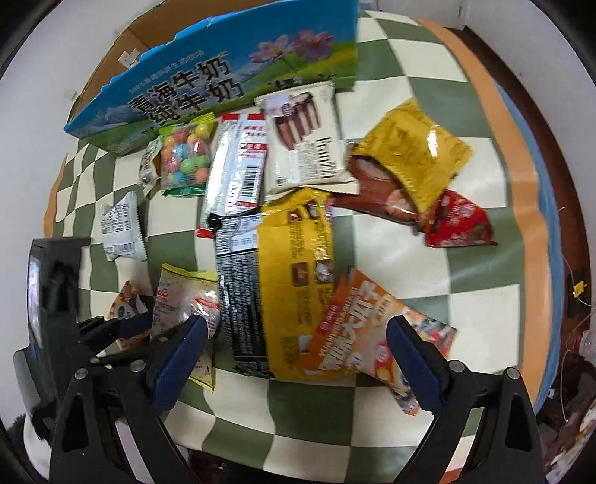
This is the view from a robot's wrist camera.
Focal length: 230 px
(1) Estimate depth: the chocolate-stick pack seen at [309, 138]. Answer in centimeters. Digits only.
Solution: 17.5
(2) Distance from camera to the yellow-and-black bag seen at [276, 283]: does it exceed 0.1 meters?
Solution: yes
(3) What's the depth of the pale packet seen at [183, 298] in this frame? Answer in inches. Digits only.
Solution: 7.4
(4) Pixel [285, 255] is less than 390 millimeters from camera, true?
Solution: yes
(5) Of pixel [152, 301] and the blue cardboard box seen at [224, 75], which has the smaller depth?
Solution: blue cardboard box seen at [224, 75]
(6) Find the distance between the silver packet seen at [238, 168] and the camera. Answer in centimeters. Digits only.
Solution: 18.8
